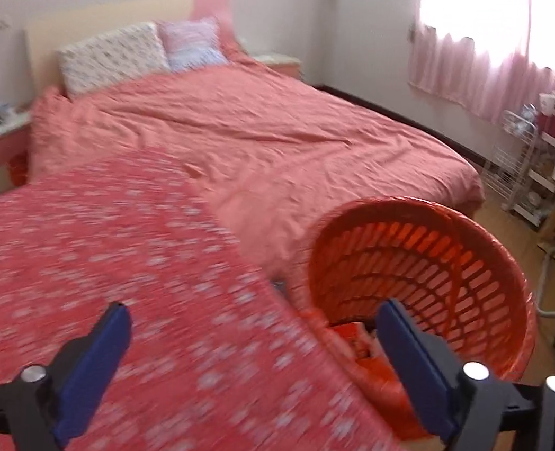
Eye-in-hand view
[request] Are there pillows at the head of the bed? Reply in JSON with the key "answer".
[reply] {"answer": "yes"}
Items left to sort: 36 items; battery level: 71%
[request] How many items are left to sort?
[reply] 36 items
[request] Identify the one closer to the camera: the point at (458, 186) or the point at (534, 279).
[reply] The point at (458, 186).
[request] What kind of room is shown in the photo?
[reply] A bedroom
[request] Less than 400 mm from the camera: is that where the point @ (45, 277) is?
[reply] Yes.
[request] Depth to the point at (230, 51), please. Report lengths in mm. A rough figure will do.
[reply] 2111 mm.
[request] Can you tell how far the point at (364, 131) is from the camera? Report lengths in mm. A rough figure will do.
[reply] 1176 mm.
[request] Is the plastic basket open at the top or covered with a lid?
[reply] The basket is open at the top.
